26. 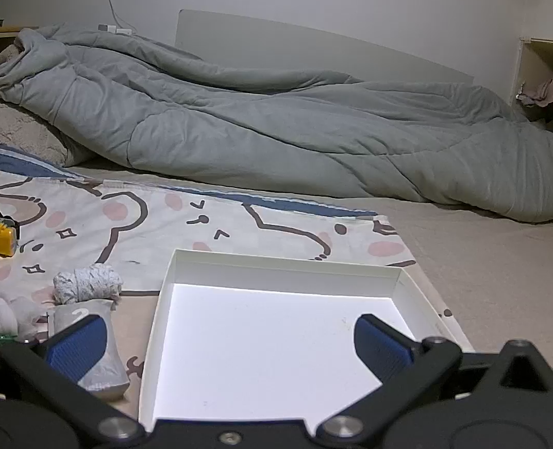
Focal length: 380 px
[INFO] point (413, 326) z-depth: 47 centimeters
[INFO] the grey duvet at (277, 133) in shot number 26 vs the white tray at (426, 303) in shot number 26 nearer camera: the white tray
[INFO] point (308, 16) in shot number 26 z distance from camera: 123 centimeters
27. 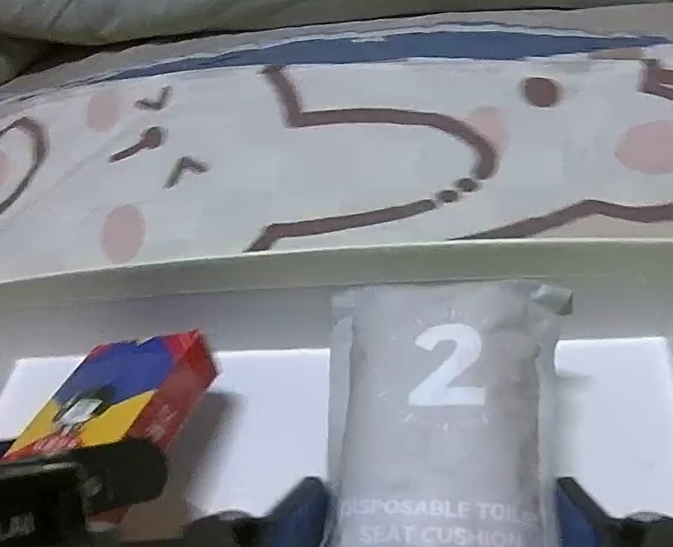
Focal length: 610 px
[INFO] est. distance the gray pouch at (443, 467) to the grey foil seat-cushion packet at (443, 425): 1 centimeter
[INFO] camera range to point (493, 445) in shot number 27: 13 centimeters
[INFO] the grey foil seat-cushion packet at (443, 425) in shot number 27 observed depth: 13 centimeters
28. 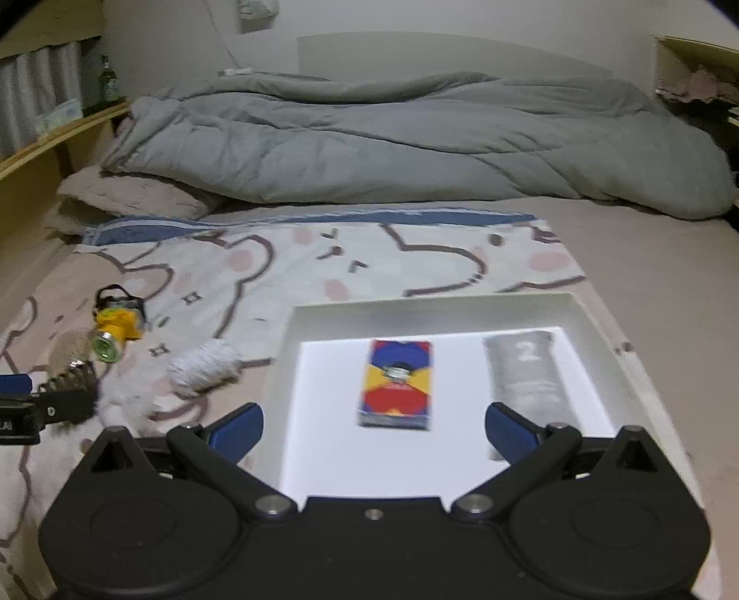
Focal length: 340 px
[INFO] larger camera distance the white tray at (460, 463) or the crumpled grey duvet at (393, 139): the crumpled grey duvet
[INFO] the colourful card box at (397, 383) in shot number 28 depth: 30 centimeters
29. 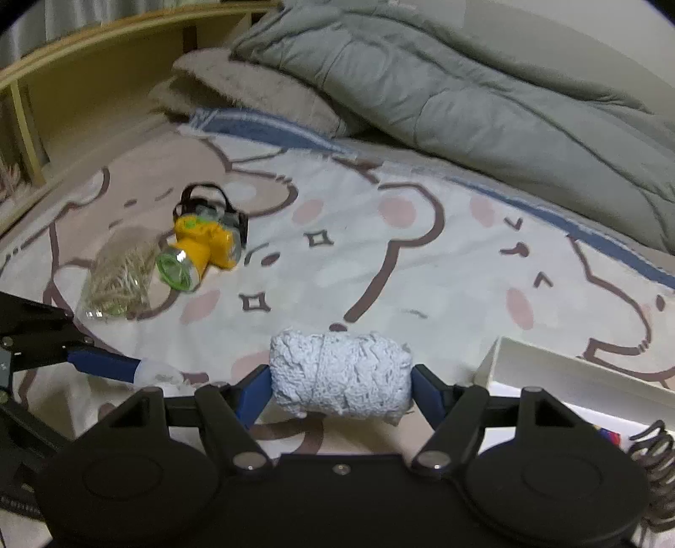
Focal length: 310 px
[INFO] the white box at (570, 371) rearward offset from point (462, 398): 10 centimeters
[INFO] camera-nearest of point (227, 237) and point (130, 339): point (130, 339)
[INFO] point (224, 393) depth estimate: 9 centimeters
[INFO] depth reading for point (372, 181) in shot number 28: 65 centimeters
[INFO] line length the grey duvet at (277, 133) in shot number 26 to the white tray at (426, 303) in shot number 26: 57 centimeters
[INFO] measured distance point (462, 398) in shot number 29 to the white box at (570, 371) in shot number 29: 17 centimeters
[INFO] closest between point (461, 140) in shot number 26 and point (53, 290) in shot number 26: point (53, 290) in shot number 26
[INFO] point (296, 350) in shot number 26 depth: 41 centimeters
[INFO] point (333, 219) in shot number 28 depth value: 55 centimeters
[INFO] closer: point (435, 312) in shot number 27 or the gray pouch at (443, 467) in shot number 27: the gray pouch at (443, 467) in shot number 27
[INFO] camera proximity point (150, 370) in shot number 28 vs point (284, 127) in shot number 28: point (150, 370) in shot number 28
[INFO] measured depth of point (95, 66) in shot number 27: 60 centimeters
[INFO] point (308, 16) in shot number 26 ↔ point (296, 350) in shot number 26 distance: 121 centimeters
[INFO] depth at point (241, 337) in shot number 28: 39 centimeters
